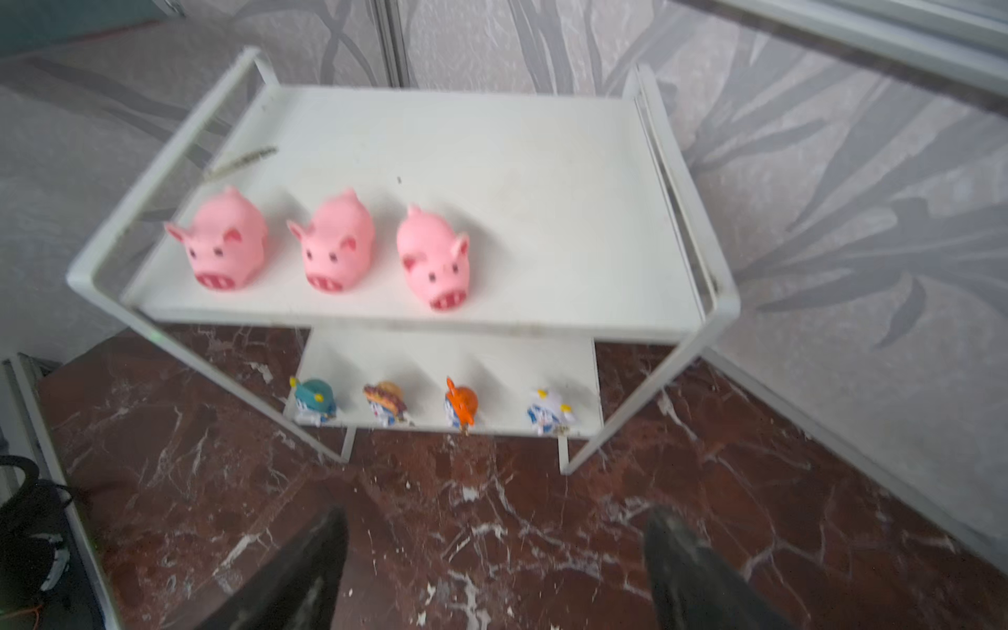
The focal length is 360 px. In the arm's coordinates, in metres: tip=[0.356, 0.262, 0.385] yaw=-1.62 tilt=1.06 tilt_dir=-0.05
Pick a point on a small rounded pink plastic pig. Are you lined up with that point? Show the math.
Small rounded pink plastic pig: at (226, 237)
Going straight down, the gripper lands at: (489, 560)
Offset right in the picture ≈ -0.122 m
Offset up in the picture ≈ 0.111 m
Picture right, in the arm's axes = (cos(yaw), sin(yaw)) = (cos(-1.62), sin(-1.62)) = (-0.049, -0.999)
Picture up, in the arm's axes = (-sin(yaw), cos(yaw)) = (0.999, -0.049)
Move = offset right × picture right + offset up × picture up = -0.122 × (-0.049, -0.999) + 0.111 × (0.999, -0.049) = (0.117, 0.116) m
New position = tip + move = (0.356, 0.262) + (0.117, 0.116) = (0.473, 0.378) m
Length of the move = √(0.117² + 0.116²) = 0.165 m
Lined up (within 0.02 m)? 0.165 ≥ 0.02, so no
